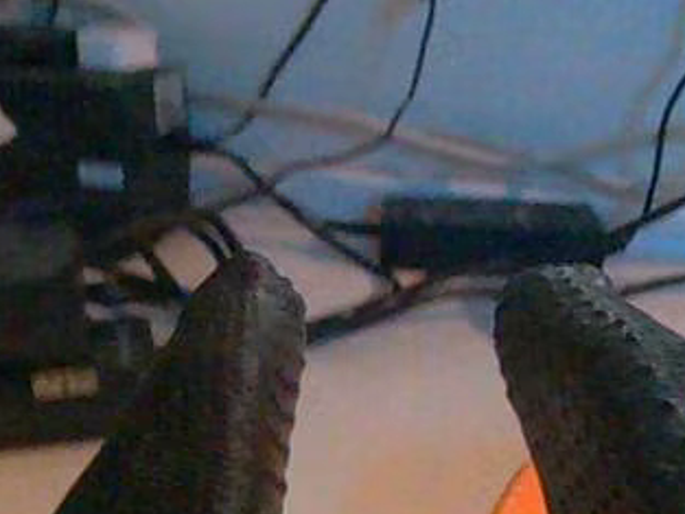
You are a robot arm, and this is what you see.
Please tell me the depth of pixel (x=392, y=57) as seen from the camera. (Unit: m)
That's 0.55 m.
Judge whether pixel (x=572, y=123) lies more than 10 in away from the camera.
Yep.
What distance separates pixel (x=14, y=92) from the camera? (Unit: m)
I'd estimate 0.49 m.
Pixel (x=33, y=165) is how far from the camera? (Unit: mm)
The camera is 506 mm from pixel (x=33, y=165).
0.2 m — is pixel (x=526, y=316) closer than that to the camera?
Yep.
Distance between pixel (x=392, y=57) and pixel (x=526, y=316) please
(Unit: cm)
Close to 47 cm.
